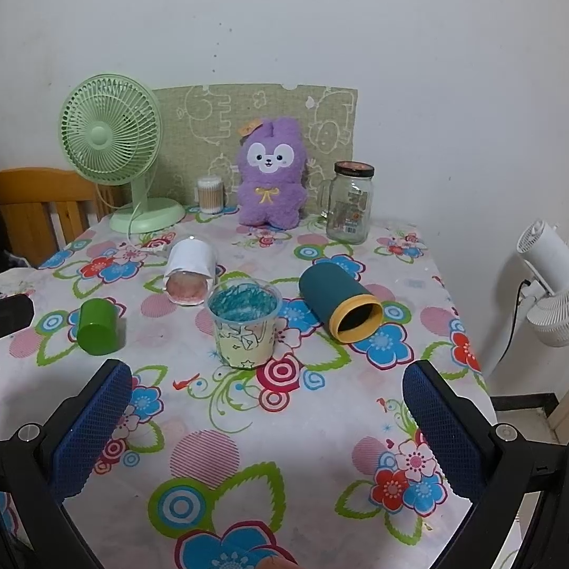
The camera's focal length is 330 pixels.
Which would the camera see as farther away: the green fan @ x=110, y=123 or the green cup @ x=98, y=337?
A. the green fan B. the green cup
-> A. the green fan
Work out how long the plastic cup @ x=244, y=306 is.
A. 97 millimetres B. 61 millimetres C. 155 millimetres
-> A. 97 millimetres
I'm about to grab the purple plush @ x=271, y=158. How wide is it?
A. 76 millimetres B. 204 millimetres C. 124 millimetres
-> C. 124 millimetres
